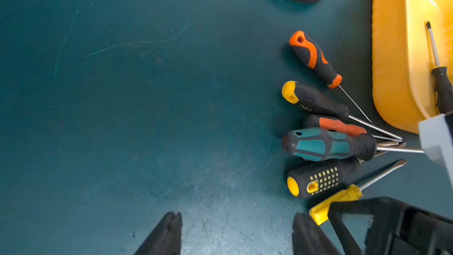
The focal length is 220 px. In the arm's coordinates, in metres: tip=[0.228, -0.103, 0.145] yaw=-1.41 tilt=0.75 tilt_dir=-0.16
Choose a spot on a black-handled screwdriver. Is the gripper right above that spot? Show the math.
Black-handled screwdriver: at (448, 104)
Where the gripper would land: (200, 188)
Gap right in the image ≈ 0.337 m
Gap up in the image ≈ 0.094 m
Image right, in the arm's axes = (cos(yaw), sin(yaw)) = (cos(-1.41), sin(-1.41)) = (0.160, -0.987)
Image up, in the arm's axes = (-sin(yaw), cos(yaw)) = (0.987, 0.160)
Move = gap right × image right + gap up × image up = 0.337 × (0.160, -0.987) + 0.094 × (0.987, 0.160) = (0.147, -0.318) m
Goal = tip + move = (0.228, -0.103) + (0.147, -0.318) = (0.375, -0.421) m
Length of the move = √(0.147² + (-0.318)²) = 0.350 m
Lined up (within 0.02 m)? 0.350 ≥ 0.02, so no
